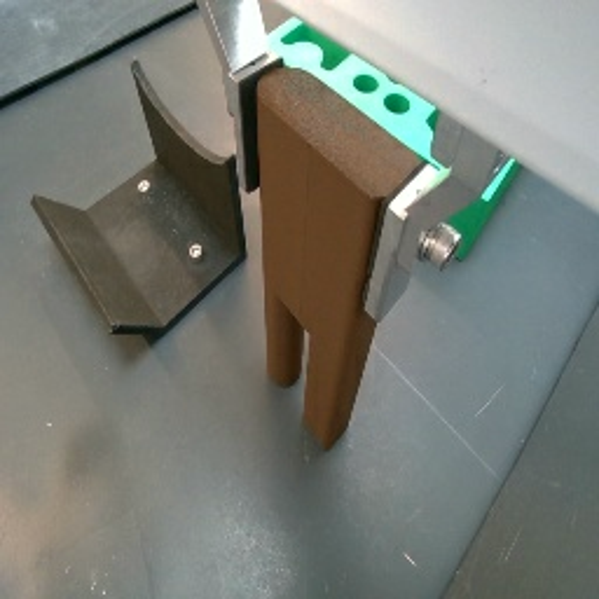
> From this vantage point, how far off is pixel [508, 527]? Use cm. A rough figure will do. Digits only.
19
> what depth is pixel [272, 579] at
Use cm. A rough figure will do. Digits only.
20
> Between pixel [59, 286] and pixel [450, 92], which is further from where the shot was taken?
pixel [59, 286]
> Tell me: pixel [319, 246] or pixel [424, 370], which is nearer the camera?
pixel [319, 246]
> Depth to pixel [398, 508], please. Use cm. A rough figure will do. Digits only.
21
